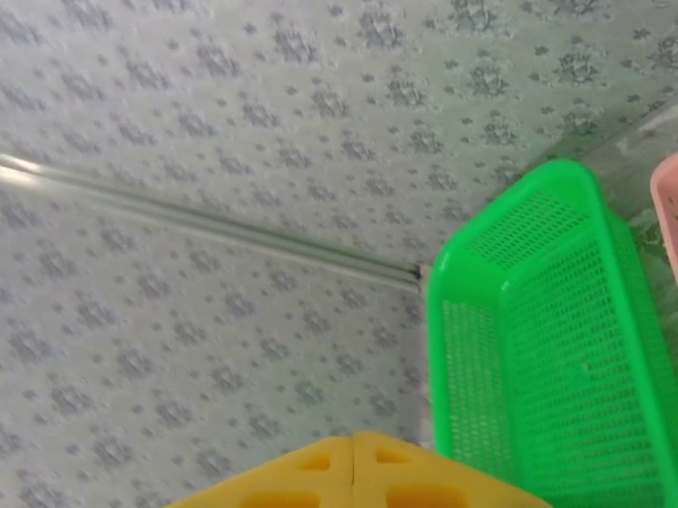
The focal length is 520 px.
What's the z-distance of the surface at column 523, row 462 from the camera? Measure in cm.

56.1cm.

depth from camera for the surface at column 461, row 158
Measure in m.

0.655m.

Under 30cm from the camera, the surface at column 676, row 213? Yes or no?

No.

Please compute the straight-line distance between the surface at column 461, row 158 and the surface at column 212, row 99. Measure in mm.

312mm.

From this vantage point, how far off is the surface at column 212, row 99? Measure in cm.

59.4cm.

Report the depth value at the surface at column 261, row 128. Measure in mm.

633mm.

